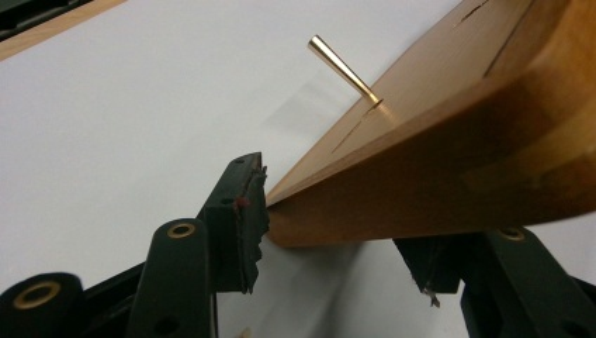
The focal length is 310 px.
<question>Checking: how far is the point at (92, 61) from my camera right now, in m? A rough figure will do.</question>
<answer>I'd say 0.24 metres.</answer>
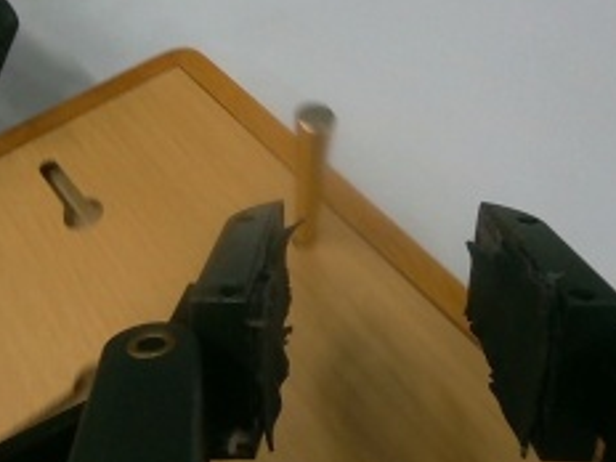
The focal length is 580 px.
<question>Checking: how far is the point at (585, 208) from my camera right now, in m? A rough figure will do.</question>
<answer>I'd say 0.17 metres.</answer>
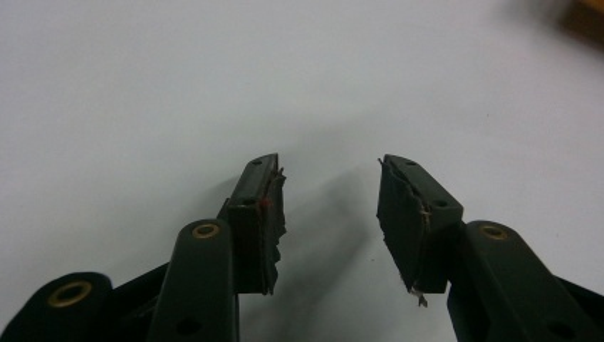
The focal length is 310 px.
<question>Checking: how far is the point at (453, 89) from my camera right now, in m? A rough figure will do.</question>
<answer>I'd say 0.15 metres.</answer>
